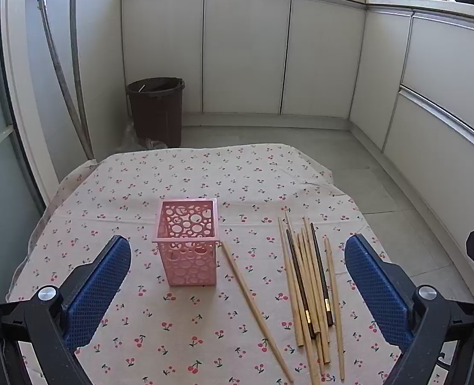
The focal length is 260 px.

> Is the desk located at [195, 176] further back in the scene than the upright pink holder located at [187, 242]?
Yes.
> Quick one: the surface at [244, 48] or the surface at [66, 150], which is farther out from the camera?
The surface at [244, 48].
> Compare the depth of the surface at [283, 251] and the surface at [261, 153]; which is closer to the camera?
The surface at [283, 251].
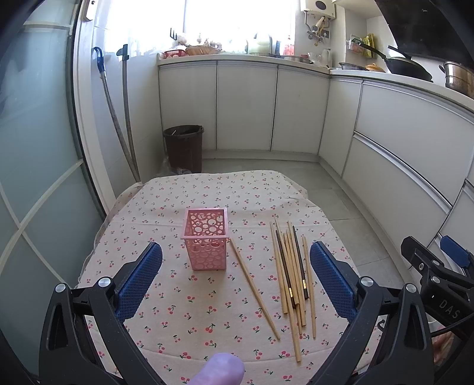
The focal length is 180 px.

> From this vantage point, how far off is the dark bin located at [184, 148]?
About 101.2cm.
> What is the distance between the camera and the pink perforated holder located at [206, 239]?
About 27.8cm.
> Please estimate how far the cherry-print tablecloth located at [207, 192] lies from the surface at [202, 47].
About 111.9cm.
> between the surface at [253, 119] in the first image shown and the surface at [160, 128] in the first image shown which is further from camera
The surface at [253, 119] in the first image shown.
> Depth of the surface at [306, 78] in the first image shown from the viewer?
About 121.5cm.
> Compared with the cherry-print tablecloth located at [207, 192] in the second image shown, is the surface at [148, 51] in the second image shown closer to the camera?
No.
